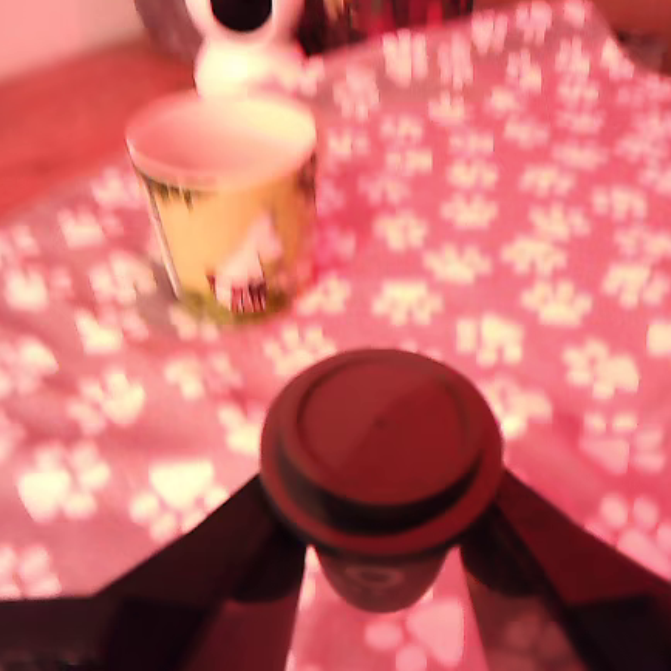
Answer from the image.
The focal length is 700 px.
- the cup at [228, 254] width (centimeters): 7.0
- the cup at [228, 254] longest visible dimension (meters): 0.108
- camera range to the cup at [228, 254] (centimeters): 30.2
